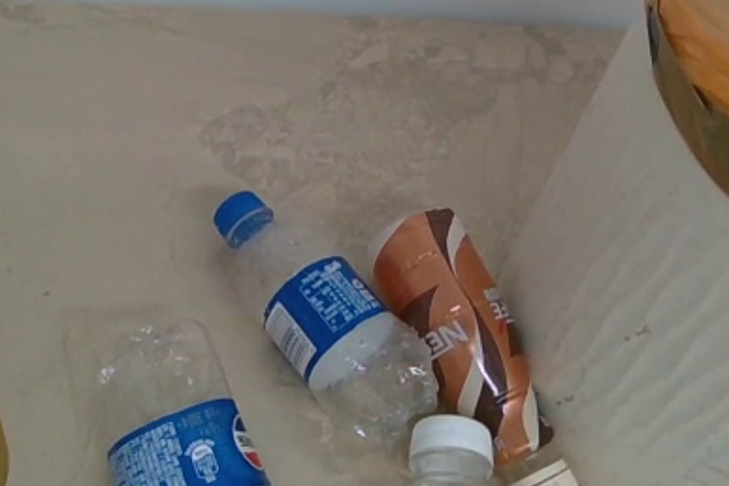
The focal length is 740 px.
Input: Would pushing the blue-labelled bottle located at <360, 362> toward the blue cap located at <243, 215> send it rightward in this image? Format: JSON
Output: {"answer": "no"}
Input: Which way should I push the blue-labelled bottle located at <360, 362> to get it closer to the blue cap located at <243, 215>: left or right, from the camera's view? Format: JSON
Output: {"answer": "left"}
